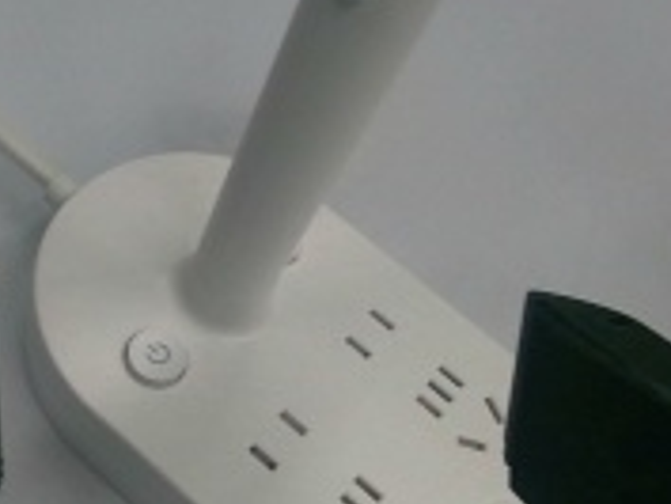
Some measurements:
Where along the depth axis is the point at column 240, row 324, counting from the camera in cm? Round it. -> 21cm.
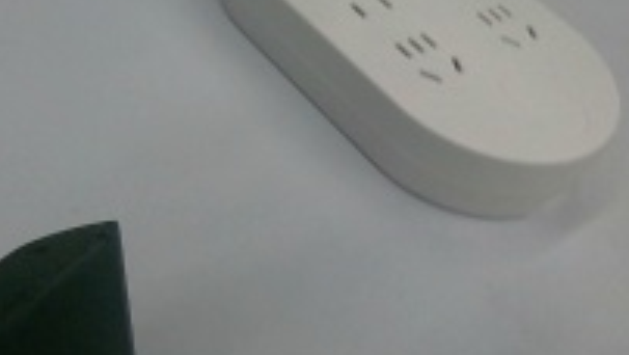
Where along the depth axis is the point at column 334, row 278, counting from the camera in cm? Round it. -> 20cm.
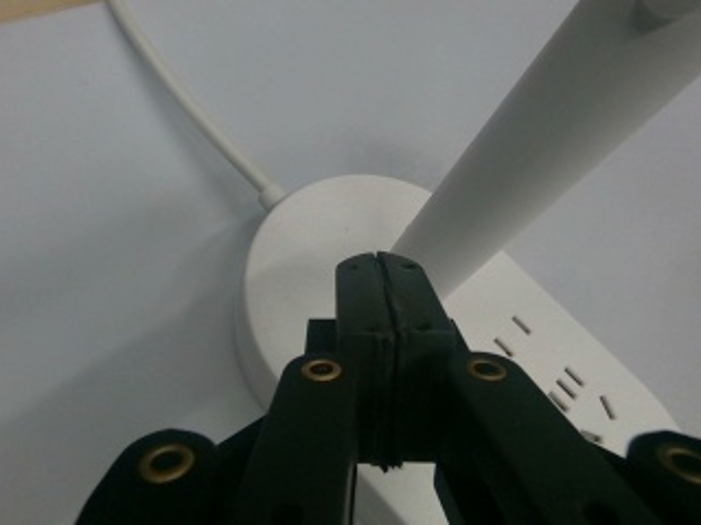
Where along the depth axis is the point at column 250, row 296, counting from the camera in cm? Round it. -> 14cm.
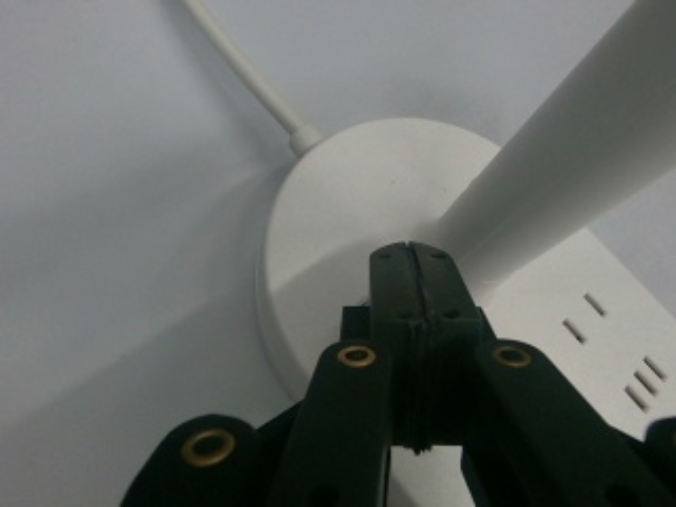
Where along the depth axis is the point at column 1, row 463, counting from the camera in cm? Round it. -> 11cm.
